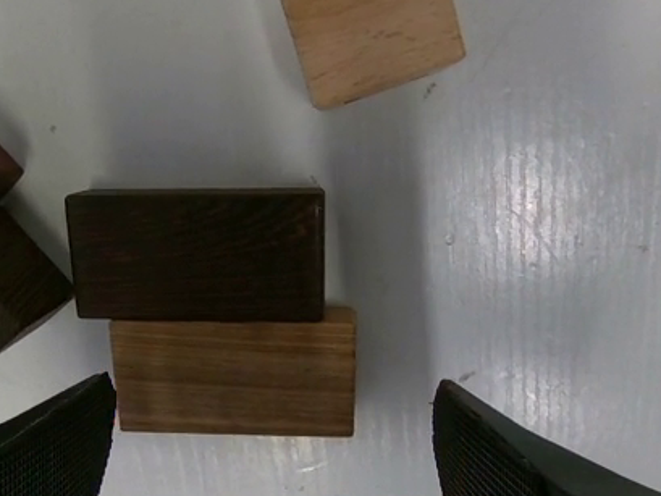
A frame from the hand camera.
Turn this picture upside down. Is the tan cube at column 366, row 8 then on the left or right of the dark brown block at column 194, row 254?
[A] left
[B] right
Answer: [A]
Suppose the robot spins its wrist half a turn around the camera's viewing axis. Would the mid-brown block at column 233, row 375 then appear left or right of the tan cube at column 366, row 8?
[A] left
[B] right
Answer: [B]
If this photo were rotated 180 degrees, which would then sit nearer the top edge, the tan cube at column 366, row 8 or the dark brown block at column 194, row 254?
[A] the dark brown block
[B] the tan cube
Answer: [A]
A hand reaching in from which edge of the photo is less likely to knock the dark brown block at column 194, row 254, right or left?
[A] right
[B] left
Answer: [A]
